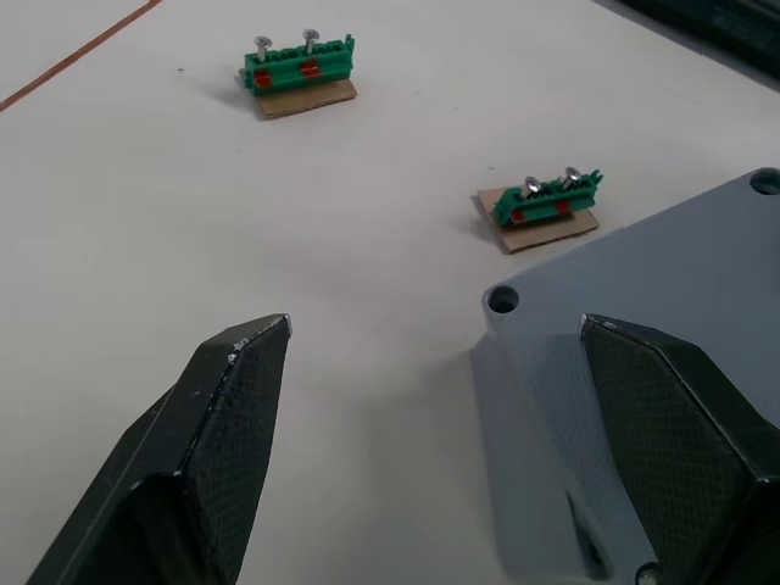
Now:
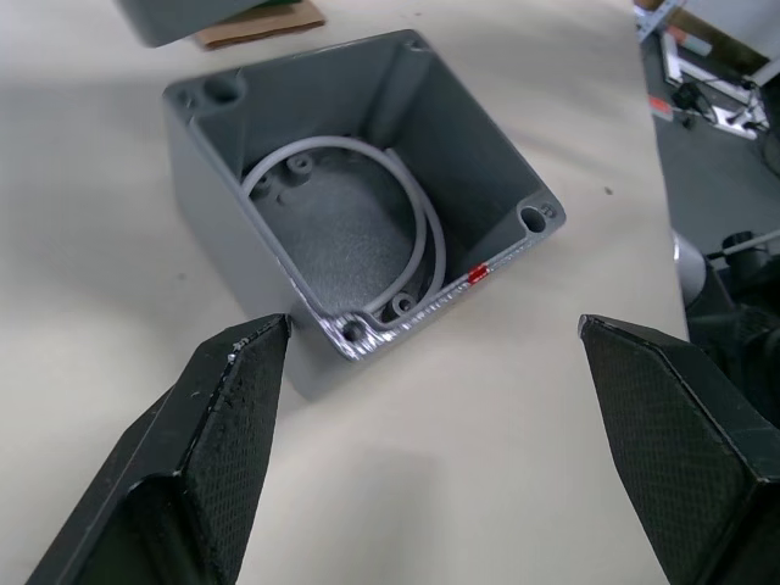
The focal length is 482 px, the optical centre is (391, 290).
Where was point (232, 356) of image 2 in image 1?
on the gripper
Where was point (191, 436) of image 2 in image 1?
on the gripper
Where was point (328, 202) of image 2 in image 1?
hidden
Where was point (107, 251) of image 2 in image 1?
[447, 447]
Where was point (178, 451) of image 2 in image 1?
on the gripper
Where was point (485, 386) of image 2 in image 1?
out of view
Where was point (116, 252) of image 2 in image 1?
[453, 448]
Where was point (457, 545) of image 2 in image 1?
out of view
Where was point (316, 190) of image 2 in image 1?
hidden
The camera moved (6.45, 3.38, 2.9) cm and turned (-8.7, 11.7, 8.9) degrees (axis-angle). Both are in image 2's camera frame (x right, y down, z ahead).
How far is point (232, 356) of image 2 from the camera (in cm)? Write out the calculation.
In image 1: it moves with the camera, so can't triangulate
Depth by eye ~ 7.5 cm
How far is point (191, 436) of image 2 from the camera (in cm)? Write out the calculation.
In image 1: it moves with the camera, so can't triangulate
Depth by eye ~ 6.0 cm
